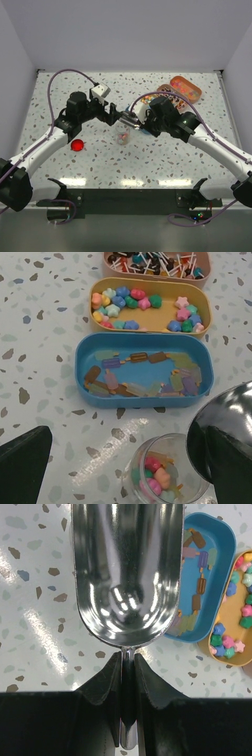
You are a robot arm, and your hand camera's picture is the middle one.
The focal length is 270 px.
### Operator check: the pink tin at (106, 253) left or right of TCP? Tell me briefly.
Left, judging by the image.

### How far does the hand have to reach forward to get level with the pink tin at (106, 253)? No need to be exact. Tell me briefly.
Roughly 40 centimeters ahead of the tips.

